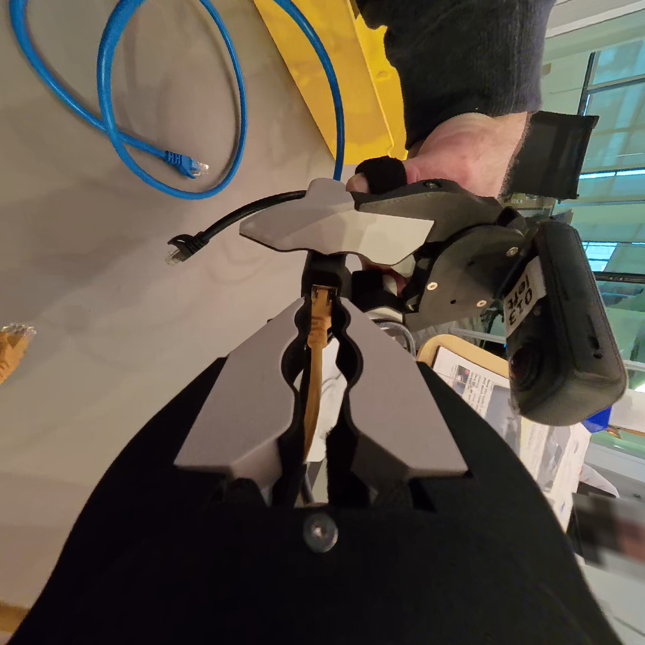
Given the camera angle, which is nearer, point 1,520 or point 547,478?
point 1,520

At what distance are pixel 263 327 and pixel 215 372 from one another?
0.089 ft

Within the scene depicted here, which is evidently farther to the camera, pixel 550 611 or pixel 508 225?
pixel 508 225

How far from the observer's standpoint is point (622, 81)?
397.7 centimetres

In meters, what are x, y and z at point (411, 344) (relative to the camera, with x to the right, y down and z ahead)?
(0.069, 0.018, 0.229)

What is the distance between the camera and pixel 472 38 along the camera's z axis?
0.537 feet

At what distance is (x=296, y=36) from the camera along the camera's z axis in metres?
0.305

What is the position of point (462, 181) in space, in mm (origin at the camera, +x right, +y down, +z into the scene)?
(80, -80, 172)

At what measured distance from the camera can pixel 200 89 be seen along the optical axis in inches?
10.72

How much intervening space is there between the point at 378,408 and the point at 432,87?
8.07 inches

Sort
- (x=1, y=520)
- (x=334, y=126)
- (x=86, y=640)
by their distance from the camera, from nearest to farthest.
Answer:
(x=86, y=640), (x=1, y=520), (x=334, y=126)

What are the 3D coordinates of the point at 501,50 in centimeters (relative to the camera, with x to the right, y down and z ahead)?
(9.5, -14.4, 16.3)

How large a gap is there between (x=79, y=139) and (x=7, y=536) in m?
0.302

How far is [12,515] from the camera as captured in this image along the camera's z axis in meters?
0.214

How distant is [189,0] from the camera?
253 millimetres

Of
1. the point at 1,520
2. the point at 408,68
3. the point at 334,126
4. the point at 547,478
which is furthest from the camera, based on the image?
the point at 547,478

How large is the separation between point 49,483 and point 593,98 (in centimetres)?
648.4

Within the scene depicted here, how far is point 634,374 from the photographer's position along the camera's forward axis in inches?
141.87

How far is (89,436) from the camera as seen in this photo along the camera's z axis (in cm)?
24.7

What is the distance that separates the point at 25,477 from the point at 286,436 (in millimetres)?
279

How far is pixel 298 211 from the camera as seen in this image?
13.7 centimetres

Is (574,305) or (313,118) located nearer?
(574,305)

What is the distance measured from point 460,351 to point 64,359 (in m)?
0.481
